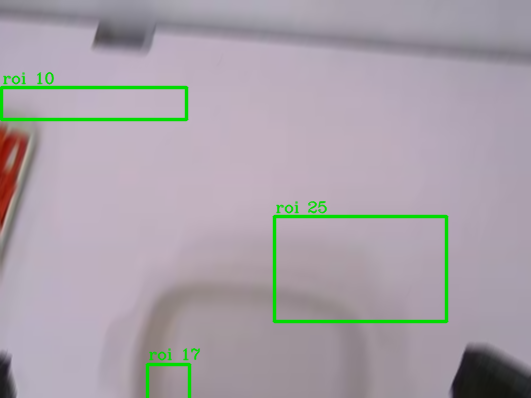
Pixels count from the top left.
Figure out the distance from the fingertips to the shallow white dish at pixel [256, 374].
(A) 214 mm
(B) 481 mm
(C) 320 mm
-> C
